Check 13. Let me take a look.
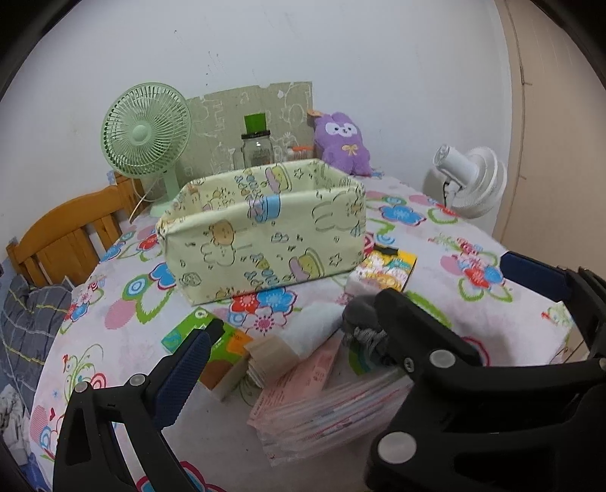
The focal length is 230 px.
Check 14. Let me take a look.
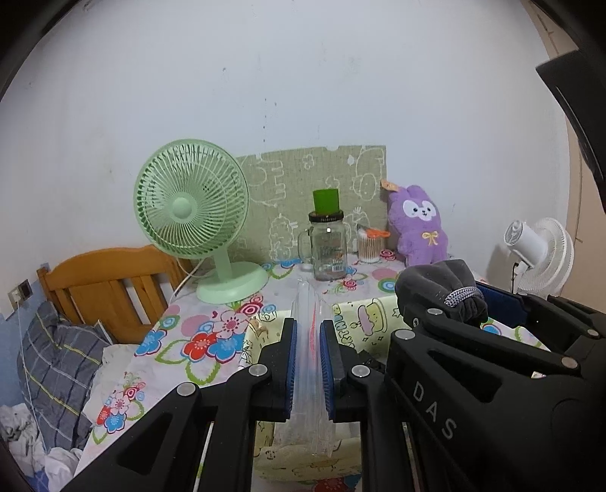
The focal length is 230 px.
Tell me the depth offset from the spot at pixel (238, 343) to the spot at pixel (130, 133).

10.3 centimeters

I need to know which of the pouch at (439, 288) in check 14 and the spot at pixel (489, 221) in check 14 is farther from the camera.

The spot at pixel (489, 221) in check 14

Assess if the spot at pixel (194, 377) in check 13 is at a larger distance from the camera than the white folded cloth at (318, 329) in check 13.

Nope

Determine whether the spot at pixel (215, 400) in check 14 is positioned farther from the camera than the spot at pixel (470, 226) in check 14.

Nope

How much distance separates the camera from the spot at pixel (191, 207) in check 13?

27.0 centimeters

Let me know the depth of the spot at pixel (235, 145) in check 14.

50.0 centimeters

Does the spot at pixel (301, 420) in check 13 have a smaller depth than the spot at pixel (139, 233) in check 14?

Yep

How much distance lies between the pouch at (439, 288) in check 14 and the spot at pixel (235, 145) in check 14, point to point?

55.0 centimeters

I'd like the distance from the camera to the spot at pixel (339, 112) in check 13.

60.1 centimeters

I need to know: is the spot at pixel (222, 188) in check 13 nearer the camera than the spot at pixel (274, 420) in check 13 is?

Nope

